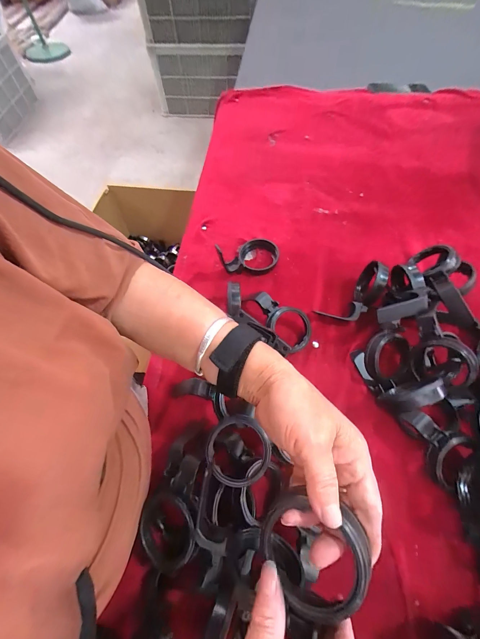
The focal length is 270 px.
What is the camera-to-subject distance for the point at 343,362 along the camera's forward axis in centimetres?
41.7

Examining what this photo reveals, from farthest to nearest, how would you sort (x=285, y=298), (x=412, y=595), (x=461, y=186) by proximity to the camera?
(x=461, y=186) > (x=285, y=298) > (x=412, y=595)

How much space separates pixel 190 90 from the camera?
213.1 centimetres

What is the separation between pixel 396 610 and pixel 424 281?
39.6cm

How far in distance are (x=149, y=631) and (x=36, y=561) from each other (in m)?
0.212

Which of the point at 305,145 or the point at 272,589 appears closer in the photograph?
the point at 272,589

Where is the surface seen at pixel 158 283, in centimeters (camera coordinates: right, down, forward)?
(-7.7, -3.4, 25.8)

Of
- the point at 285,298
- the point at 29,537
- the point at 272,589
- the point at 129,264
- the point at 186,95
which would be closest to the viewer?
the point at 29,537

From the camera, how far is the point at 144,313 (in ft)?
0.815

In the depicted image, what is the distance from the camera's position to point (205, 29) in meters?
2.000

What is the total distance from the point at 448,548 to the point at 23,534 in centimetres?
41.3

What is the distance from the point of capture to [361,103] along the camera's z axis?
2.369 ft

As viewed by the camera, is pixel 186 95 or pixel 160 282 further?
pixel 186 95

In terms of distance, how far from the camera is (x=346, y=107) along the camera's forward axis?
728mm

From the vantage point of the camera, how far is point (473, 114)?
0.755 metres

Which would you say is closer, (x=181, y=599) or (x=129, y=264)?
(x=129, y=264)

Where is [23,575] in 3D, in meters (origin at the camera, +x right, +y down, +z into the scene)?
(-0.116, 0.138, 0.147)

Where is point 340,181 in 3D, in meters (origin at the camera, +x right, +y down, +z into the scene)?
(0.235, -0.324, 0.644)

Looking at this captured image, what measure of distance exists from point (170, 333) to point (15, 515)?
0.147 metres

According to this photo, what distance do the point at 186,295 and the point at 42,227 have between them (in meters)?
0.117

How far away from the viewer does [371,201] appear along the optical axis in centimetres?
60.9

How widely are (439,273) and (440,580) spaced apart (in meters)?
0.370

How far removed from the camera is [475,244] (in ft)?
1.813
